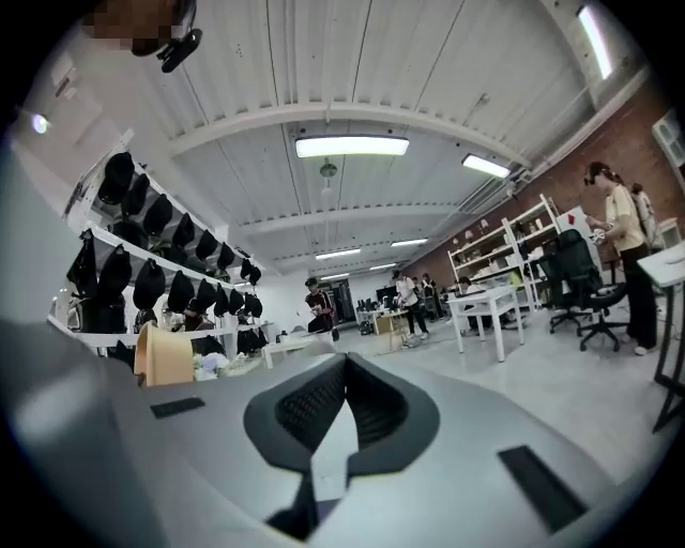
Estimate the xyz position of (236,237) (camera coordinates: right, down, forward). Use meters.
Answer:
(-2.028, -0.685, 2.563)

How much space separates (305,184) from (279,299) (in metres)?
3.678

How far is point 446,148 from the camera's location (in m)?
1.798

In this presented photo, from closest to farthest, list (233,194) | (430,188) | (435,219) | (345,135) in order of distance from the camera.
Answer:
(345,135) → (233,194) → (430,188) → (435,219)

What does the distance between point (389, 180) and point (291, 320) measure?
4497 millimetres

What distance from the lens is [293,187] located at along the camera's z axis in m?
2.205

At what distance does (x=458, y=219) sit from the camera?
396.4 cm

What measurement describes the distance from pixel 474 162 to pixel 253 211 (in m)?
3.541

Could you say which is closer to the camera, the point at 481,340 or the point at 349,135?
the point at 349,135

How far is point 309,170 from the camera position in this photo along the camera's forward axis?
196.2cm

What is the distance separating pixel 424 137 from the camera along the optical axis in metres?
1.632

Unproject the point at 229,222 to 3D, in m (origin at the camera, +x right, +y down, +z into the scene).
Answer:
(-1.979, -0.884, 2.294)

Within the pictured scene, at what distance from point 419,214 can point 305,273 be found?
12.017ft

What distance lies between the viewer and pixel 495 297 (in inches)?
54.37

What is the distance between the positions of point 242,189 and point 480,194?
15.222 feet

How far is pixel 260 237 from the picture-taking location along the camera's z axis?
3231mm

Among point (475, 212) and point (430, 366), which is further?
point (475, 212)

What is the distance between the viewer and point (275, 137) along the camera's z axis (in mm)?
1363

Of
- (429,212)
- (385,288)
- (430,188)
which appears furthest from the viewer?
(385,288)

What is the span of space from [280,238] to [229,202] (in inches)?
58.44

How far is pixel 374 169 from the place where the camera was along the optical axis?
2151 mm

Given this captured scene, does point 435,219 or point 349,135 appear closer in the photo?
point 349,135

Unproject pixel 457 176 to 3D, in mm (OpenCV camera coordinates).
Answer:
(2070, -1857, 2413)
